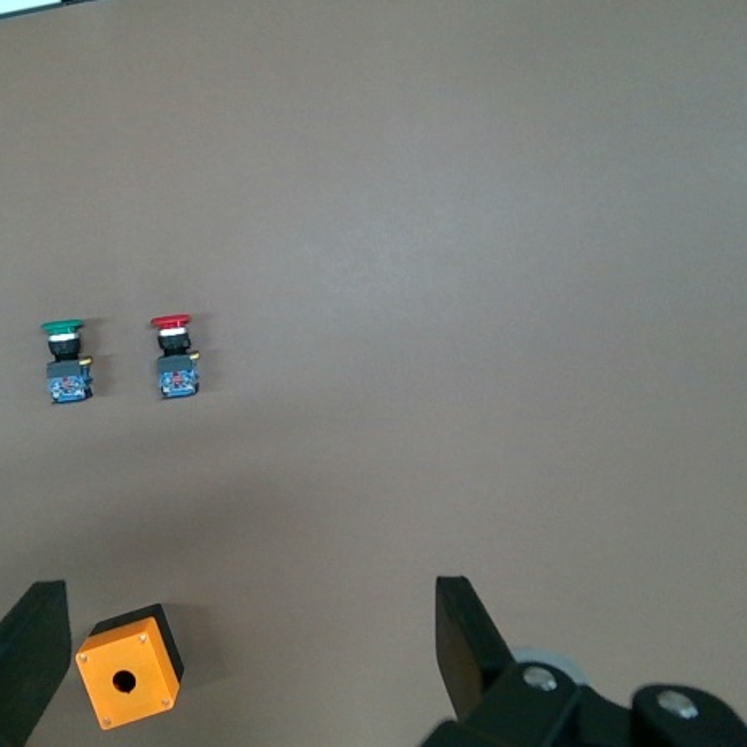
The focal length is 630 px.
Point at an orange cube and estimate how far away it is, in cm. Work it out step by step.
Pixel: (129, 667)
Endpoints: (84, 686), (175, 652)
Apparent size = sqrt((175 - 84)**2 + (686 - 652)**2) = 97 px
True size ~ 8.7 cm
Depth = focal length * true size / apparent size = 630 * 8.7 / 97 = 56.5 cm
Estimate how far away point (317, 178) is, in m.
0.612
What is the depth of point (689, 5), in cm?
60.3
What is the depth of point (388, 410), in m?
0.625
